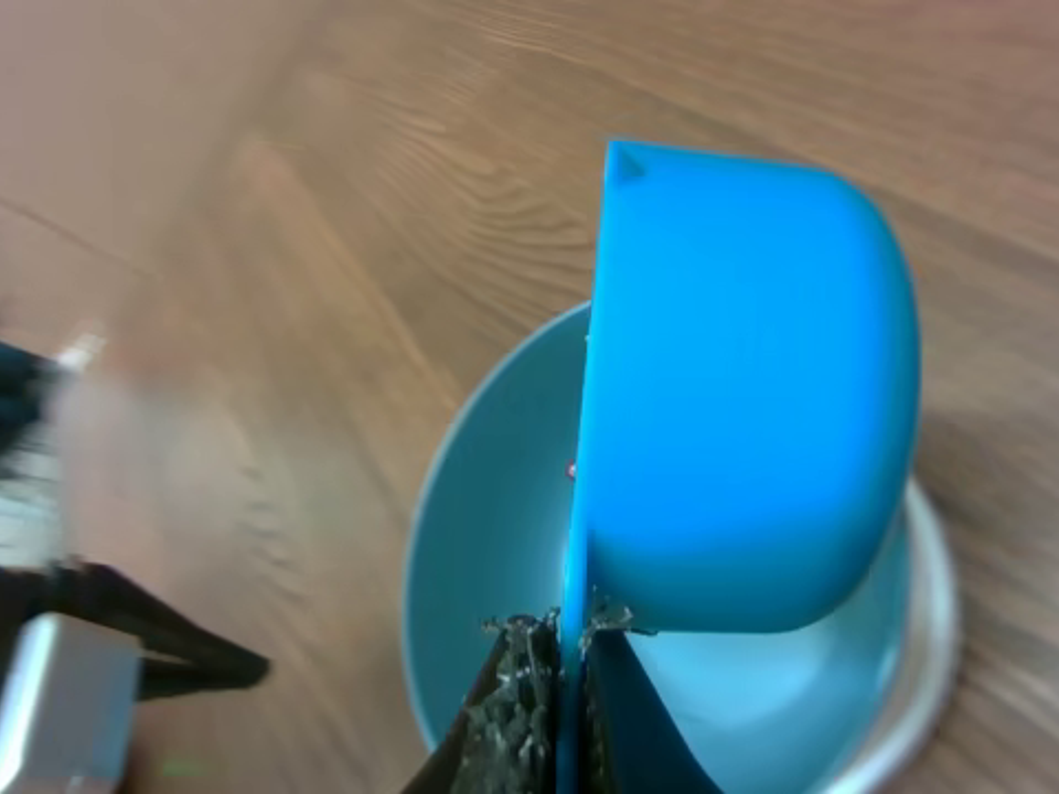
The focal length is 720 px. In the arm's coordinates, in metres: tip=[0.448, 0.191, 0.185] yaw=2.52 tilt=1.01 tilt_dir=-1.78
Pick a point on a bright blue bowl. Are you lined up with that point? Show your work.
Bright blue bowl: pixel (775, 695)
Spot straight below the gripper: (847, 707)
Offset right in the picture ≈ -0.027 m
Offset up in the picture ≈ 0.004 m
Picture right, in the arm's axes = (cos(yaw), sin(yaw)) = (cos(2.52), sin(2.52)) = (-0.813, 0.582)
Picture up, in the arm's axes = (-sin(yaw), cos(yaw)) = (-0.582, -0.813)
Move = offset right × picture right + offset up × picture up = -0.027 × (-0.813, 0.582) + 0.004 × (-0.582, -0.813) = (0.020, -0.019) m
New position = tip + move = (0.448, 0.191) + (0.020, -0.019) = (0.468, 0.172) m
Length of the move = √(0.020² + (-0.019)²) = 0.028 m
Lined up (within 0.02 m)? 0.028 ≥ 0.02, so no
